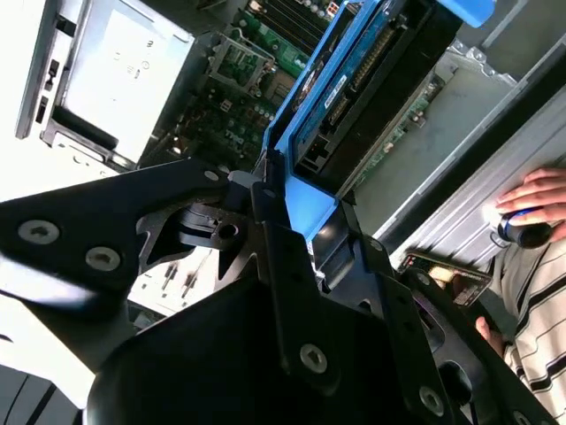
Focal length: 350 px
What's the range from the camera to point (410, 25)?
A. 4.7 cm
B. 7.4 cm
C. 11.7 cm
C.
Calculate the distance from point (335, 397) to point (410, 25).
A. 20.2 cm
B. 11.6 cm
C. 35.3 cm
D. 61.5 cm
B.
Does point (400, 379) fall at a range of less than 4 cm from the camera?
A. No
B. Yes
A.
